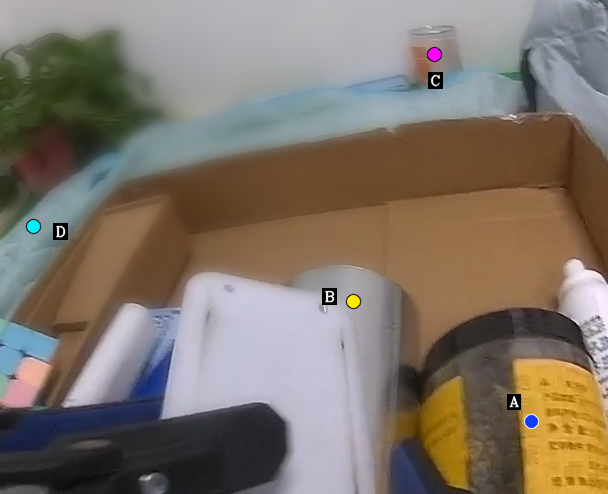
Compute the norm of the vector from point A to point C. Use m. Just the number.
0.720
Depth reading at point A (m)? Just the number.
0.133
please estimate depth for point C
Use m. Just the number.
0.719
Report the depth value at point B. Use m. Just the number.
0.208
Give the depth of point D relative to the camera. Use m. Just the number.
0.618
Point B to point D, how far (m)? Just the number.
0.603
